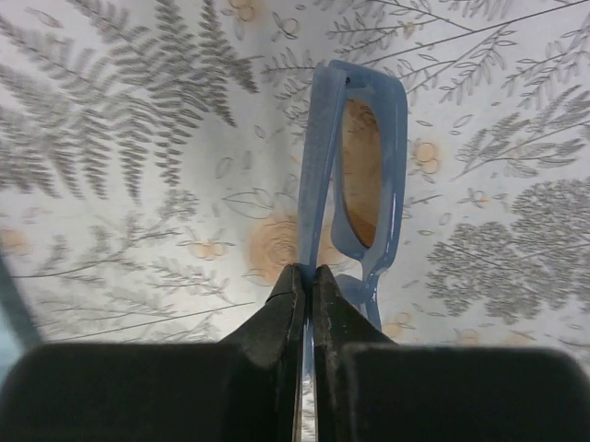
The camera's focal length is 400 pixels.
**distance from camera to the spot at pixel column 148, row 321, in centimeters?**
The camera is 24.2 centimeters from the spot at pixel column 148, row 321.

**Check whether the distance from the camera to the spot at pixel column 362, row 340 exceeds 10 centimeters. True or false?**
false

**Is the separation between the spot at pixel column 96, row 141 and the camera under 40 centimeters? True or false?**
true

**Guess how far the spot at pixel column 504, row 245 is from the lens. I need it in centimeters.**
20.8 centimeters from the camera.

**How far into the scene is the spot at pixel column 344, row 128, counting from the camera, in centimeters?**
I'd say 19.0 centimeters.

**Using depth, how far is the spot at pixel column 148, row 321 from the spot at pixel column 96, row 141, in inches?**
4.3 inches or so.

